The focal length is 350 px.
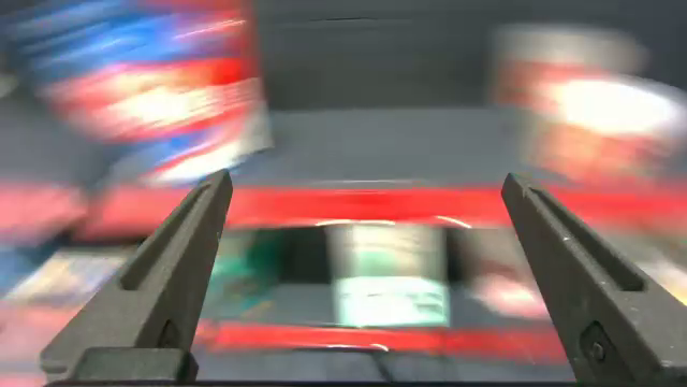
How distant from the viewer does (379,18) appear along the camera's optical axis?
540 millimetres

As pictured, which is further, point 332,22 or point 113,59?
point 332,22

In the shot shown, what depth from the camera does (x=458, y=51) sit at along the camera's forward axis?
21.72 inches

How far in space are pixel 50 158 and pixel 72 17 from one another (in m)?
0.214

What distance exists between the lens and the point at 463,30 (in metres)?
0.538

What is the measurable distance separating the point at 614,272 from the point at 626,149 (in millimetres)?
298

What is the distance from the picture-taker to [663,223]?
1.135 feet

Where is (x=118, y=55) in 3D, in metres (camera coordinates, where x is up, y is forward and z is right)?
(0.126, 0.302, -0.195)

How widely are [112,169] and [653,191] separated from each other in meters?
0.579

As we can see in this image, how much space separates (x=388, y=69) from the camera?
1.746ft

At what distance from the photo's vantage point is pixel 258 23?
561 millimetres

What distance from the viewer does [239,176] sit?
0.390 m

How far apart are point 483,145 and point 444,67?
0.587 feet

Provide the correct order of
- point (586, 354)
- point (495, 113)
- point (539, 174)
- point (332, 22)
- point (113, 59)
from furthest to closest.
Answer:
point (332, 22) > point (495, 113) > point (539, 174) > point (113, 59) > point (586, 354)

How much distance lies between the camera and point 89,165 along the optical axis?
411 millimetres

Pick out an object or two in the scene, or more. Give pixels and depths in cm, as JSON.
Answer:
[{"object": "bag", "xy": [150, 87], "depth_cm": 31.9}, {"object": "tub", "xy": [581, 102], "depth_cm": 33.3}]

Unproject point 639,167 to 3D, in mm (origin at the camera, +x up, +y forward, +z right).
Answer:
(31, 322, 271)

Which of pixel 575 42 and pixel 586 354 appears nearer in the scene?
pixel 586 354
